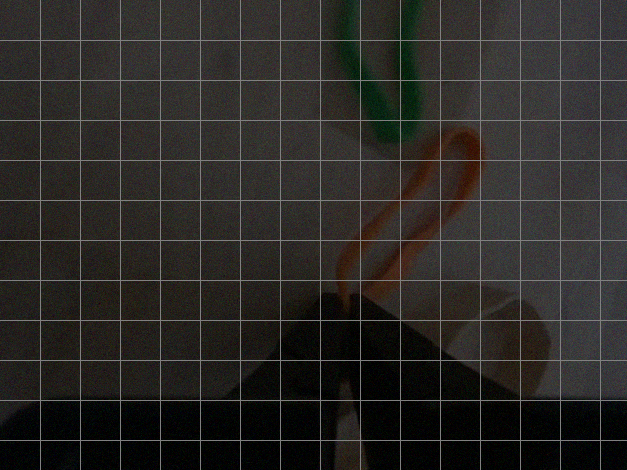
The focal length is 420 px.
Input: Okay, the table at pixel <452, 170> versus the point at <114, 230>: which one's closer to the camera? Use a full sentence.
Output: Measured from the camera, the closer of the table at pixel <452, 170> and the point at <114, 230> is the point at <114, 230>.
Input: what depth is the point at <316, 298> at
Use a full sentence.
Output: The point at <316, 298> is at a depth of 4.3 inches.
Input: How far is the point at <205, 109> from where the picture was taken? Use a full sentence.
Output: The point at <205, 109> lies at roughly 3.4 inches from the camera.
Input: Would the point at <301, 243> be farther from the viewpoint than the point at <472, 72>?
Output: Nope
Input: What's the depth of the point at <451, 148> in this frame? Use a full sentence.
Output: The point at <451, 148> is at a depth of 5.1 inches.
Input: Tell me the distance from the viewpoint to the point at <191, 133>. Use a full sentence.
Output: In this image, the depth of the point at <191, 133> is roughly 3.4 inches.
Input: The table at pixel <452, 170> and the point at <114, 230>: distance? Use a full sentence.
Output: The actual distance between the table at pixel <452, 170> and the point at <114, 230> is close to 3.8 inches.
